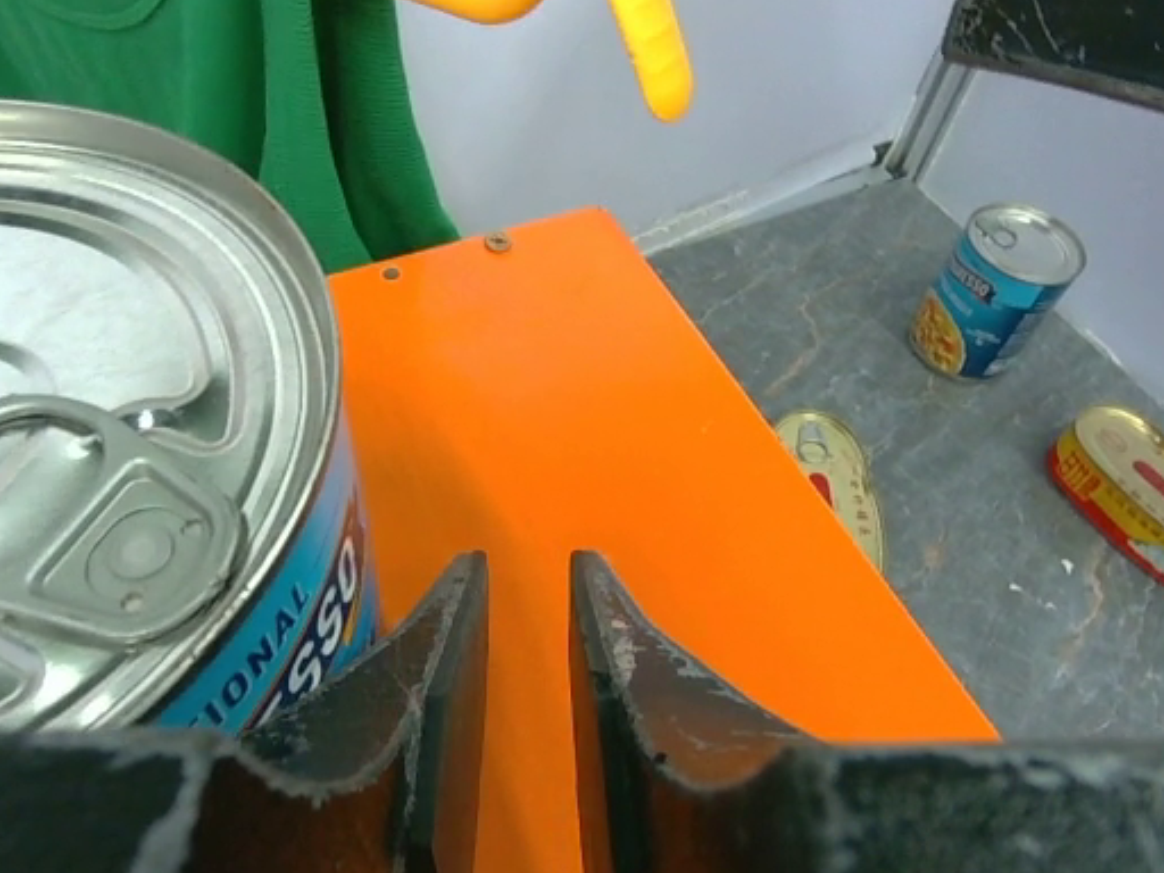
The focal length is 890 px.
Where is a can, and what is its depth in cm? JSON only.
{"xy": [1017, 260], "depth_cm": 62.6}
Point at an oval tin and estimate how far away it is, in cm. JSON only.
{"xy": [1149, 494], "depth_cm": 59.9}
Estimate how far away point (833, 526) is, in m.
0.204
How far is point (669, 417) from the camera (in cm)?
22.0
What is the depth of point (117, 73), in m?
0.288
